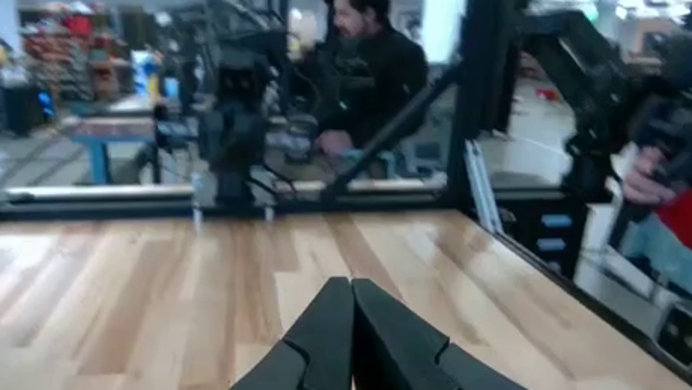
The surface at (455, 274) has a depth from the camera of 51.7cm.
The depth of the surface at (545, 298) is 47.9cm.
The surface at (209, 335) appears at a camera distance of 39.0cm.
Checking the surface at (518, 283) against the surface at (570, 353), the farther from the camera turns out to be the surface at (518, 283).
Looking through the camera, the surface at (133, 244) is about 54.4cm away.
